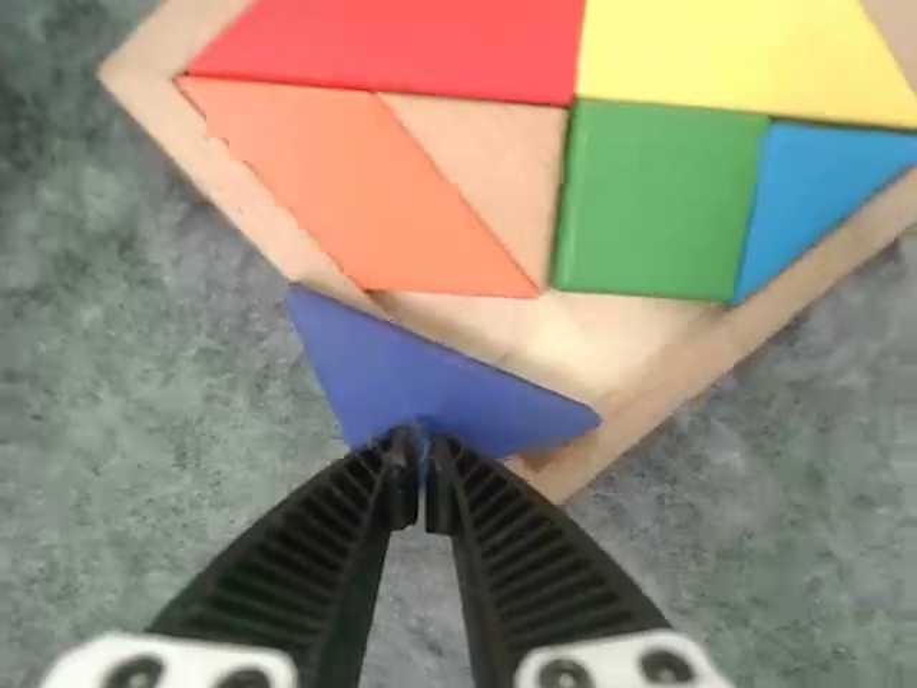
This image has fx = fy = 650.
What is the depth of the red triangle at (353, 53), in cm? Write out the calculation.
True span ≈ 6.4 cm
Endpoints: (205, 53), (578, 53)
Span in the image = 578 - 205 = 373 px
Distance = focal length * true span / span in the image = 650 * 6.4 / 373 = 11.2 cm
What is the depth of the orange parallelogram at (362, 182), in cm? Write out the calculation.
True span ≈ 2.6 cm
Endpoints: (310, 232), (413, 135)
Span in the image = sqrt((413 - 310)^2 + (232 - 135)^2) = 141 px
Distance = focal length * true span / span in the image = 650 * 2.6 / 141 = 12.0 cm
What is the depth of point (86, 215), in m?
0.127
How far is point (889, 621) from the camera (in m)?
0.161
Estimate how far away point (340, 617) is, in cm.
8.4
